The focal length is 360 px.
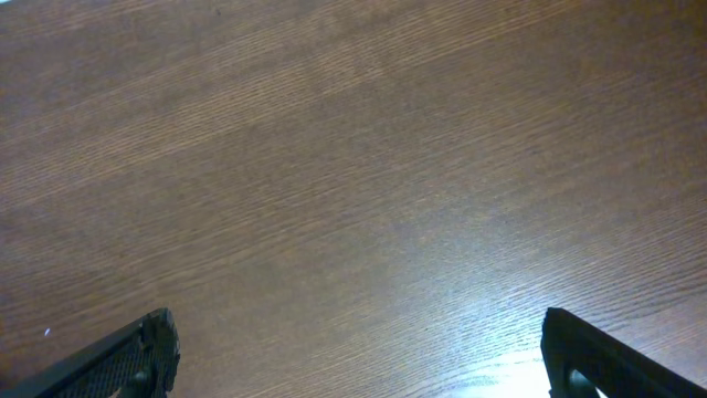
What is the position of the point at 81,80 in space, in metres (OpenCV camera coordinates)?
(-0.208, -0.091, 0.275)

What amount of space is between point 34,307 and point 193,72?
21.8cm

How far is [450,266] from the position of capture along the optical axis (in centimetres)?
29.6

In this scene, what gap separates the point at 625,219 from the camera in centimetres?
30.8

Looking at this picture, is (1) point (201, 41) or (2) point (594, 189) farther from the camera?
(2) point (594, 189)

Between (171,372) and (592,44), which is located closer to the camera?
(171,372)

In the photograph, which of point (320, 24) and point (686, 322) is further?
point (686, 322)

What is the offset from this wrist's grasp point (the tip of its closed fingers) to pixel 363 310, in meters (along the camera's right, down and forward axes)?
(0.011, 0.056, 0.196)

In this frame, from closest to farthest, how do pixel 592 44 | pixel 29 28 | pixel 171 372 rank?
pixel 171 372
pixel 29 28
pixel 592 44

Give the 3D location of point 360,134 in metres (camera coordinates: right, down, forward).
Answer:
(0.008, -0.051, 0.291)

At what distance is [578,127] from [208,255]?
32.6cm

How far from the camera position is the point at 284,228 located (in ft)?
0.939

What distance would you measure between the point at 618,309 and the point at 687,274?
7.1 cm

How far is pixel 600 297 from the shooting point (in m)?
0.306

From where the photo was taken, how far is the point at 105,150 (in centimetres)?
27.6

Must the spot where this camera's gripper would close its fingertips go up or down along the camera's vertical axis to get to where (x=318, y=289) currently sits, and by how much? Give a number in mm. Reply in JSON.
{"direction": "down", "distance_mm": 39}

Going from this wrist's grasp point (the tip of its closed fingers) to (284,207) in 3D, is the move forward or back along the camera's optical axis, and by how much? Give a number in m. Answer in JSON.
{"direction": "forward", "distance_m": 0.191}

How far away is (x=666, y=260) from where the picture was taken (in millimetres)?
311

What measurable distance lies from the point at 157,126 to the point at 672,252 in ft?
1.465

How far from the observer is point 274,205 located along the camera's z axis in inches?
11.24

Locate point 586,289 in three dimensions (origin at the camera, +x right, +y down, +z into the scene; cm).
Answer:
(20.2, 7.9, 30.5)

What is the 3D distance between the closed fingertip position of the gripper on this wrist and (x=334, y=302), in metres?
0.201

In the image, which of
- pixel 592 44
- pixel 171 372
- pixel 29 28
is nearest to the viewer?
pixel 171 372

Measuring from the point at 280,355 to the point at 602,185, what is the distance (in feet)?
1.006

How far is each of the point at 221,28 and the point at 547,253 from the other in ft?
1.069

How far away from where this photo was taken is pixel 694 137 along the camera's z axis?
1.026ft

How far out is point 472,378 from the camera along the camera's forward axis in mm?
298
